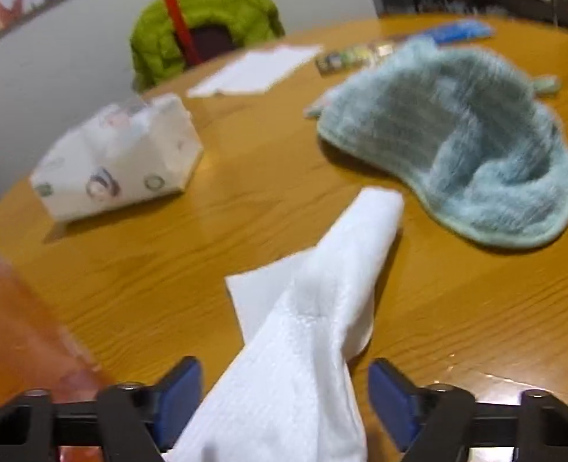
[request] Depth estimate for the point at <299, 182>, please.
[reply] 33.7 cm from the camera.
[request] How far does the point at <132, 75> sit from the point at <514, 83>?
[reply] 154.1 cm or so.
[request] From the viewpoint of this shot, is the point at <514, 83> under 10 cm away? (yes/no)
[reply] No.
